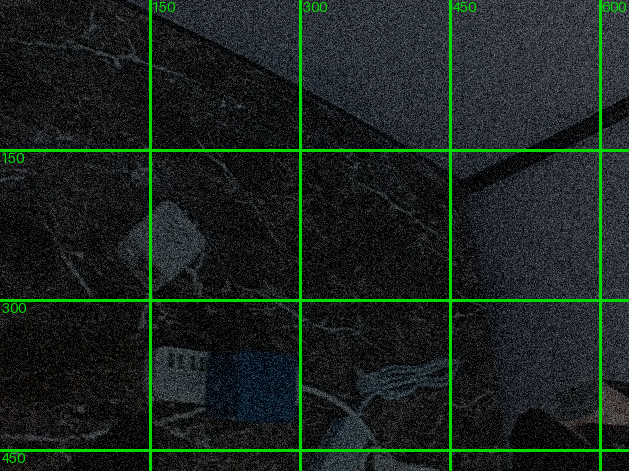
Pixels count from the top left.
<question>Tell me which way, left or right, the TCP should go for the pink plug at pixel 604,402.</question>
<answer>right</answer>
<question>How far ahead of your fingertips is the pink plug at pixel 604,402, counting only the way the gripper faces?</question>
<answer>8.9 centimetres</answer>
